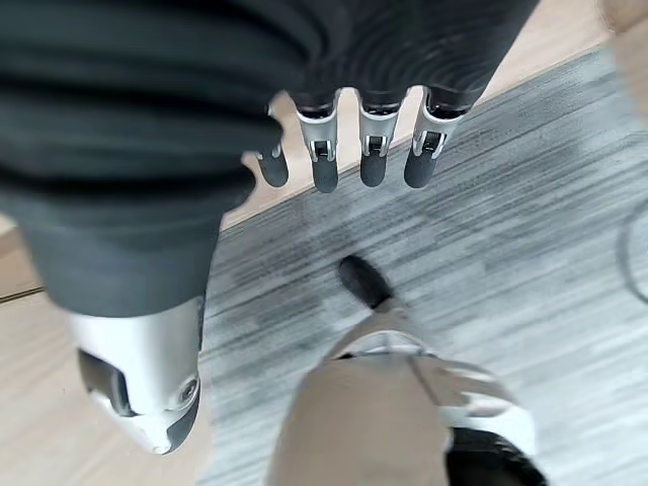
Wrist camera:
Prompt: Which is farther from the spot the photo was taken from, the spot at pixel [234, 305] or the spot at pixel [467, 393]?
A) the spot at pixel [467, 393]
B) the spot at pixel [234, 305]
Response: B) the spot at pixel [234, 305]

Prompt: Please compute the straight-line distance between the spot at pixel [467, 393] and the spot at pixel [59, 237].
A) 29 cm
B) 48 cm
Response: A) 29 cm

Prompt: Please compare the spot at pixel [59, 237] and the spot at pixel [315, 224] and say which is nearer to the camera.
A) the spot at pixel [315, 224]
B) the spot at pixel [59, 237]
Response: B) the spot at pixel [59, 237]

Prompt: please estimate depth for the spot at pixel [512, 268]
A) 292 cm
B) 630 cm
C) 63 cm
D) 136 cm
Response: C) 63 cm

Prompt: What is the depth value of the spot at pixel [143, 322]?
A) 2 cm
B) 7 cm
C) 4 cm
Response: B) 7 cm

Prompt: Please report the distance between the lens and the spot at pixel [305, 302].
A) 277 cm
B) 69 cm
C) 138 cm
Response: B) 69 cm

